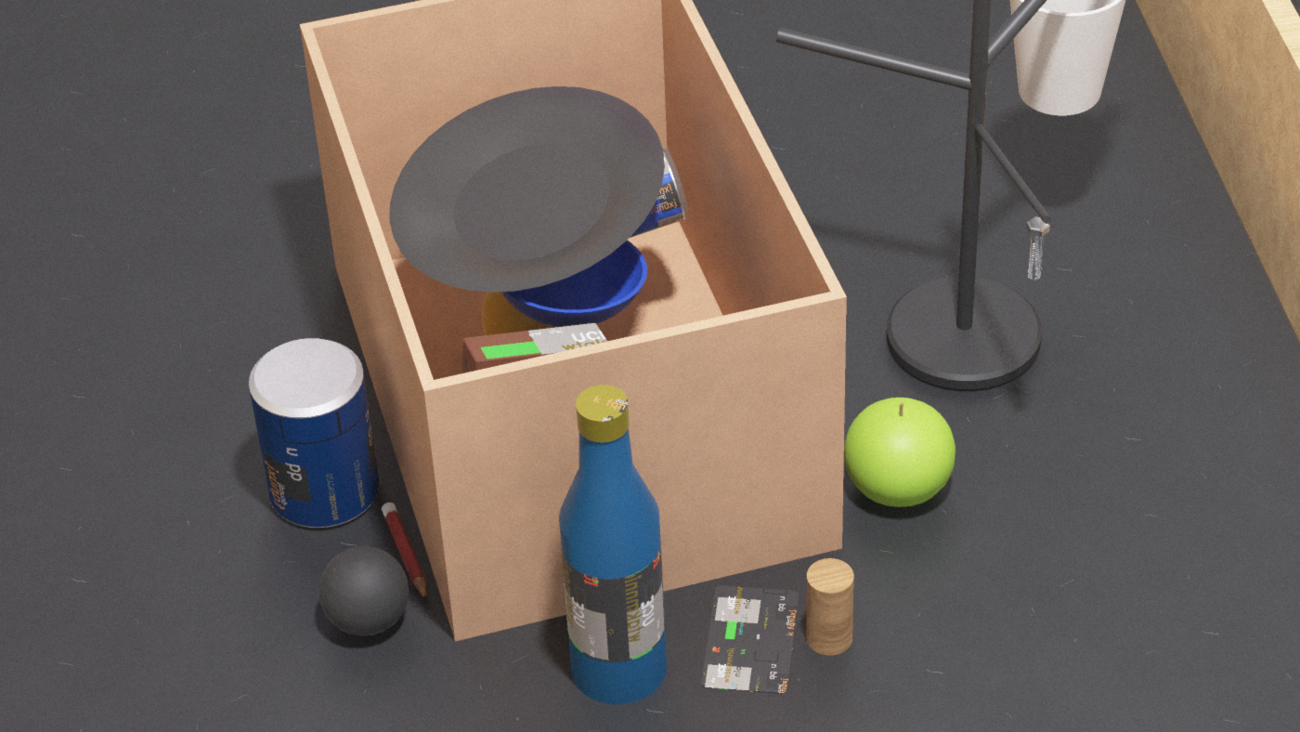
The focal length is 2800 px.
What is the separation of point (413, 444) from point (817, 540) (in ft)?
0.887

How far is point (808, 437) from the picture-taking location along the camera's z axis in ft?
5.738

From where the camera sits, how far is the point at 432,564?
181.9 centimetres

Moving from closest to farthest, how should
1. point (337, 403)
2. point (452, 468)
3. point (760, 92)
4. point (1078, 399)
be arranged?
point (452, 468) < point (337, 403) < point (1078, 399) < point (760, 92)

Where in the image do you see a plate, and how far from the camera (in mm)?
[526, 189], 1870 mm

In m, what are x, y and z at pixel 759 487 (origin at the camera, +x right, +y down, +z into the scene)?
(0.069, 0.077, 1.766)

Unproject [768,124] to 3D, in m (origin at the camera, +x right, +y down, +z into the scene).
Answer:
(0.091, -0.186, 2.156)

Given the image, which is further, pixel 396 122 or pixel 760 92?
pixel 760 92

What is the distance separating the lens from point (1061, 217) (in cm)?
206.3

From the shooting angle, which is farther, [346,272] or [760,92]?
[760,92]

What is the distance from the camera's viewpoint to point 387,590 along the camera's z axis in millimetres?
1754

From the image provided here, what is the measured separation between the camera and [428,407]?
1640mm

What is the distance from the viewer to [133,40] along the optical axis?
2265 mm

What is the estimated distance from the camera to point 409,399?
1.730 m

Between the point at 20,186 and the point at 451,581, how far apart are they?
593 mm

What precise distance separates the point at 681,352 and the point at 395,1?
72.4 cm

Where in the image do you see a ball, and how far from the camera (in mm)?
(363, 591), 1748 mm

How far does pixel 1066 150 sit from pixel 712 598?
52.6 cm

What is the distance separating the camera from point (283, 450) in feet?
5.933
